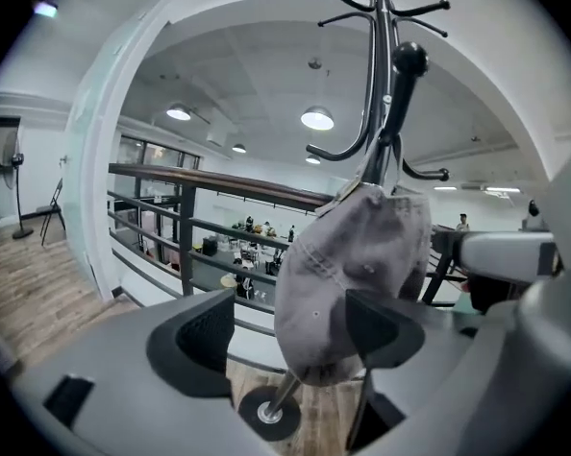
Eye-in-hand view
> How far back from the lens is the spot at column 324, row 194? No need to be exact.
around 21 inches
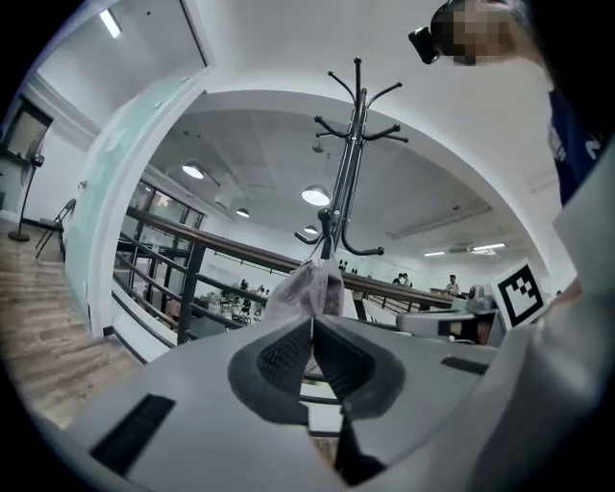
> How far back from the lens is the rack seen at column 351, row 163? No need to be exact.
around 14 inches
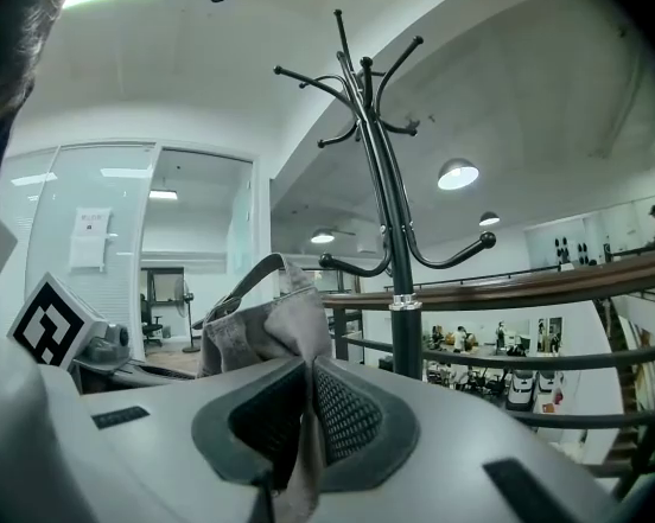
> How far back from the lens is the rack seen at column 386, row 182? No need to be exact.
around 12 inches
